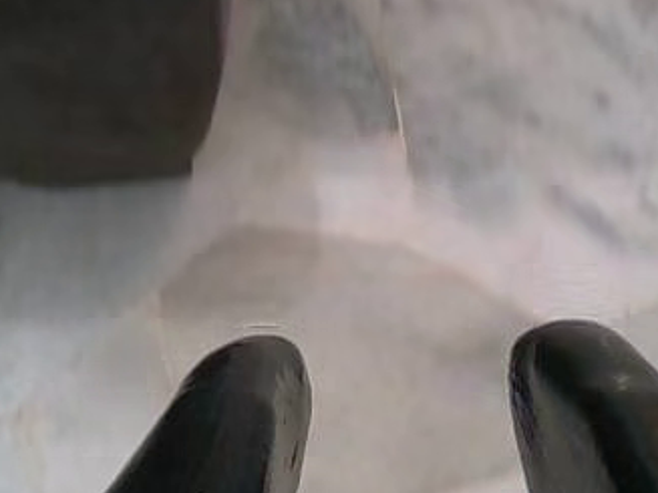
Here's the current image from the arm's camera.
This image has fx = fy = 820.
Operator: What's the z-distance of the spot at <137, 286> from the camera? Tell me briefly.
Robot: About 26.6 in.
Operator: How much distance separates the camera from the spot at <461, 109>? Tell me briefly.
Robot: The depth is 28.0 in.
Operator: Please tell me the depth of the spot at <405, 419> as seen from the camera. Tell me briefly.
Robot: About 25.7 in from the camera.
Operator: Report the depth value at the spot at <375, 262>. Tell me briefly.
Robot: 26.8 in or so.
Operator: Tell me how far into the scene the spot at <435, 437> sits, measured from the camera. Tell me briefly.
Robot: I'd say 25.5 in.
